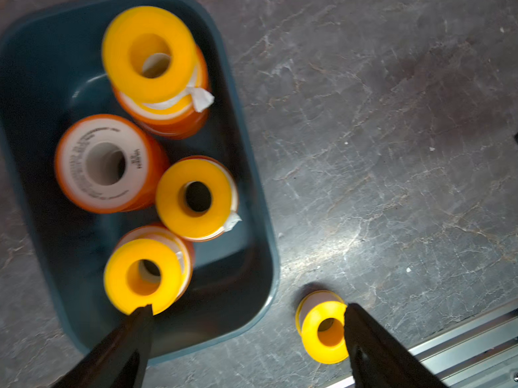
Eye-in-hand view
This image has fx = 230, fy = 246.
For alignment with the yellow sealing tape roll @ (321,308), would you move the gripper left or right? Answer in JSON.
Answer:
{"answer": "right"}
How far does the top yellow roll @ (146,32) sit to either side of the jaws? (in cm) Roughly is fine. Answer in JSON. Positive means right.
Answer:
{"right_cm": -7}
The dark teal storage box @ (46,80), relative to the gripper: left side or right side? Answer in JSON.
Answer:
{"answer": "left"}
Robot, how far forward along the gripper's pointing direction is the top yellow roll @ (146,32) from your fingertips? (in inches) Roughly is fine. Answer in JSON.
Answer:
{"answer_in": 4}
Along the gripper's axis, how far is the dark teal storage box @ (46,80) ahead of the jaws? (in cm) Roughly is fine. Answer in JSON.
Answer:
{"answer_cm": 14}
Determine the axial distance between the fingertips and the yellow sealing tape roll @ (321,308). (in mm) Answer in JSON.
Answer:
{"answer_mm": 83}
